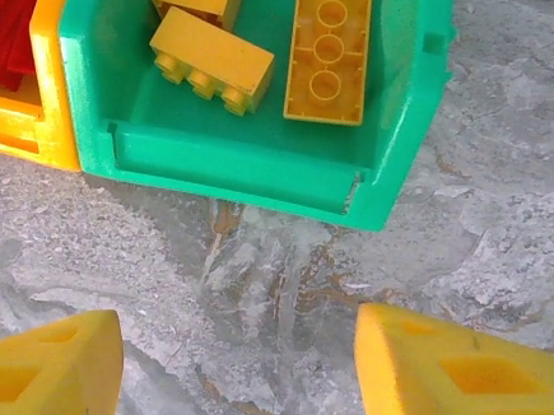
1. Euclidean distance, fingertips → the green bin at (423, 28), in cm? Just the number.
10.7
